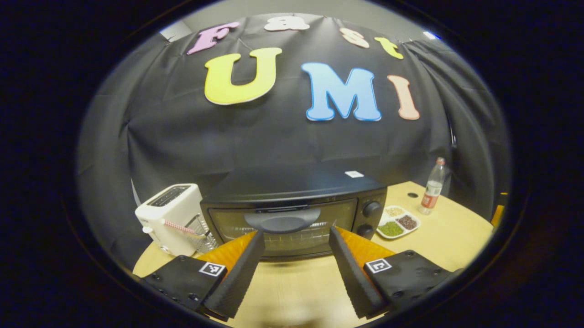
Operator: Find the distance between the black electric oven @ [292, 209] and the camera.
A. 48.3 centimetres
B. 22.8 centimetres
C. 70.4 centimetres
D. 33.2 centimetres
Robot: B
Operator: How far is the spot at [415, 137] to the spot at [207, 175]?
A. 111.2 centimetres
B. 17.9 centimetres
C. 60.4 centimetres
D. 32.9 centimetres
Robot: A
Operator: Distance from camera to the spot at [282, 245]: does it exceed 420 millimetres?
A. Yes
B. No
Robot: B
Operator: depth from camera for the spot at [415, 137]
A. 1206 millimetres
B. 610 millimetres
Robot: B
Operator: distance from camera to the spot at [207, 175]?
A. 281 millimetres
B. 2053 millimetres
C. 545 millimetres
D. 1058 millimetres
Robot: C
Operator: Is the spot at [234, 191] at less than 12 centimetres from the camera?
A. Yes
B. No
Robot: B
